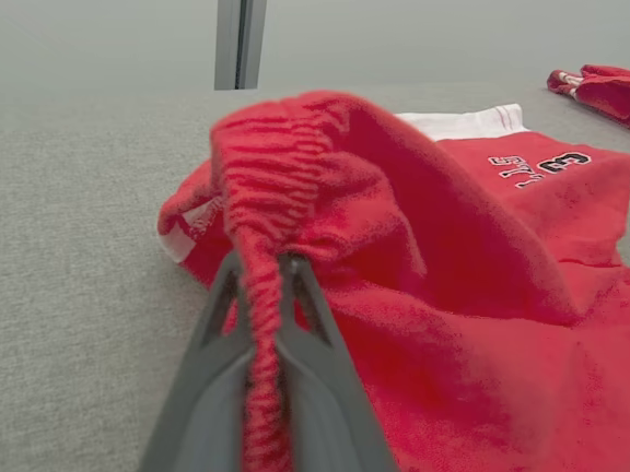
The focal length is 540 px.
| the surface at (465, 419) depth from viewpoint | 158 mm. |
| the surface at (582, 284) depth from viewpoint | 236 mm. |
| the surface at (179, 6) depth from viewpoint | 660 mm. |
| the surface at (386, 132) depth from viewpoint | 146 mm. |
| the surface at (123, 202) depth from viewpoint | 271 mm. |
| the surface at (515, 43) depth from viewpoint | 891 mm. |
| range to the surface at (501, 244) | 177 mm. |
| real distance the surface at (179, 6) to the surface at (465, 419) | 645 mm. |
